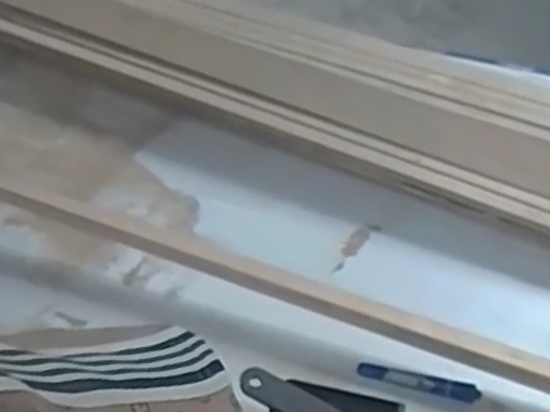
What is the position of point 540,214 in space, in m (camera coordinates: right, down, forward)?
(0.337, 0.011, 1.041)

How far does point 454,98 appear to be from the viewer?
1227 mm

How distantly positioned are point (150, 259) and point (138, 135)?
1.124 ft

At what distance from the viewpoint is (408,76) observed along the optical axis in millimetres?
1266

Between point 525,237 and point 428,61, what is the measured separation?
41.6 cm

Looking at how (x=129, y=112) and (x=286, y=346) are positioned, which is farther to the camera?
(x=129, y=112)

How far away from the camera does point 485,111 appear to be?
3.924 ft

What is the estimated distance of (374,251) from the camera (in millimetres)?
1113

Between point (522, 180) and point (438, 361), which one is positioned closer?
point (438, 361)

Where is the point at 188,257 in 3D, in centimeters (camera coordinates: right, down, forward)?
(-10.2, 6.3, 103.4)

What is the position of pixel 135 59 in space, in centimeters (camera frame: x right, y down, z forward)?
(-22.7, -24.1, 143.5)

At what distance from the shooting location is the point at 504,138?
114.4 centimetres

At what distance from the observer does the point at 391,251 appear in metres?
1.111

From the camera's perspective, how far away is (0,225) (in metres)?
1.198

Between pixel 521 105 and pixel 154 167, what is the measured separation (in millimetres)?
555

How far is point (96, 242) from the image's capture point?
1132 mm

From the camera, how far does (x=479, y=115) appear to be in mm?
1187

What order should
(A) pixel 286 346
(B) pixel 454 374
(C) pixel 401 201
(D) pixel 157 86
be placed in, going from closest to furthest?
(B) pixel 454 374, (A) pixel 286 346, (C) pixel 401 201, (D) pixel 157 86

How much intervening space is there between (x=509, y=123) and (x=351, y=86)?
0.800ft

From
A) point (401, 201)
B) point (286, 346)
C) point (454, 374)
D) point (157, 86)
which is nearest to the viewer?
point (454, 374)

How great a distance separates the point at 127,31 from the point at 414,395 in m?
0.837

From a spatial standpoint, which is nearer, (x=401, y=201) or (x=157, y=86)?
(x=401, y=201)

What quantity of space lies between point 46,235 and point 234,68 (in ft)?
1.302
